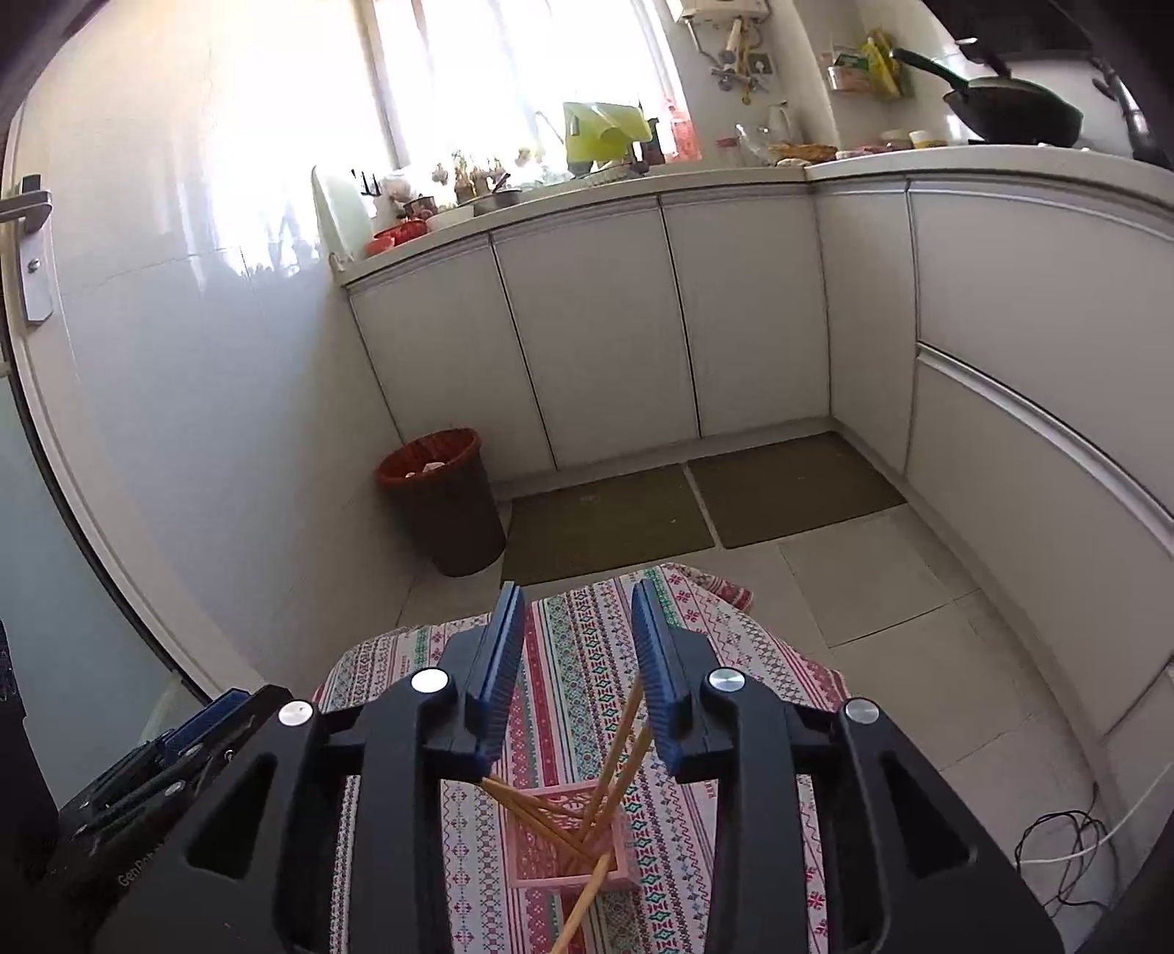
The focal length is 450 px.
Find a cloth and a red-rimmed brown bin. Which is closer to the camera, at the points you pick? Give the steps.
Cloth: at (577, 674), depth ≈ 45.9 cm
Red-rimmed brown bin: at (446, 505), depth ≈ 97.9 cm
Compare the depths: 45.9 < 97.9
Closer: cloth
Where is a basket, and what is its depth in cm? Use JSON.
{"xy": [532, 859], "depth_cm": 28.3}
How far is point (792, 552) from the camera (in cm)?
88.3
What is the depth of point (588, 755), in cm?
37.6
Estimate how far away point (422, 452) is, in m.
1.124
